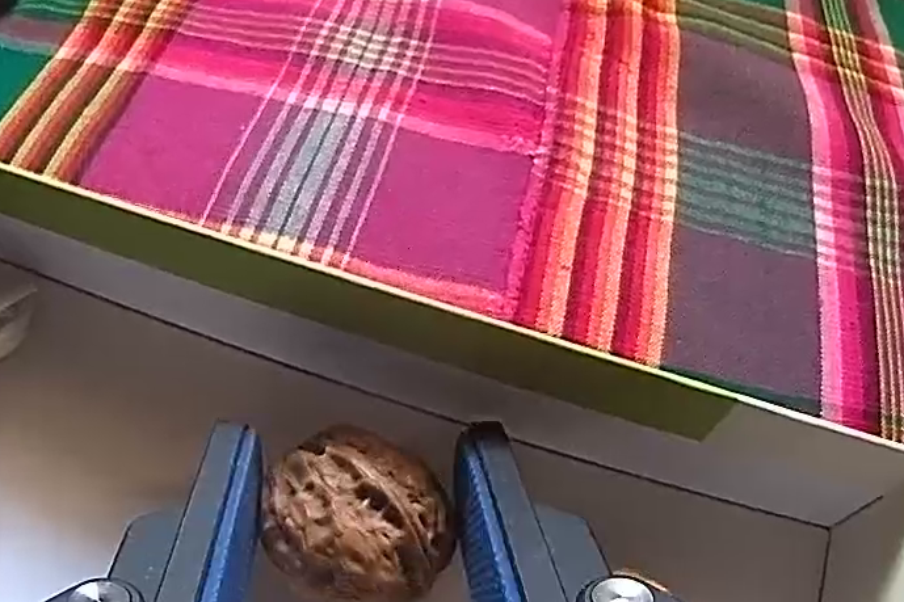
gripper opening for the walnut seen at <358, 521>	1 in
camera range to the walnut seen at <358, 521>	4 in
